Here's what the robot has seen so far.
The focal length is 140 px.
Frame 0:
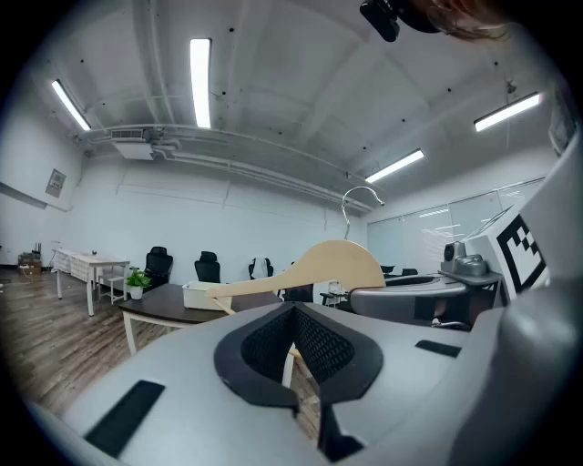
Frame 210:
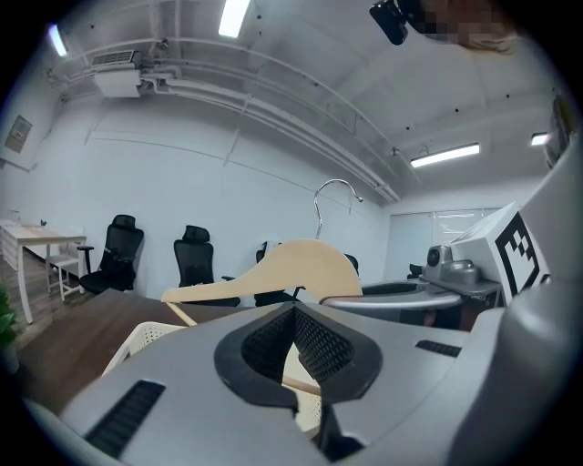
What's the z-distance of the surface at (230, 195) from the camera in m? The camera is 1.74m from the surface at (230, 195).
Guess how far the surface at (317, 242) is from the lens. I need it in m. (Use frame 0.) I'd say 3.29m.
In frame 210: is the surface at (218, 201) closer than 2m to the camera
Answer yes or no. yes
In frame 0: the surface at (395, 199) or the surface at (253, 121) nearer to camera The surface at (253, 121) is closer.
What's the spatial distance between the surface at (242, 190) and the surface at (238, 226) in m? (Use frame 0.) The distance is about 0.80m.
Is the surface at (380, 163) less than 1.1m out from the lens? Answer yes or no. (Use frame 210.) no
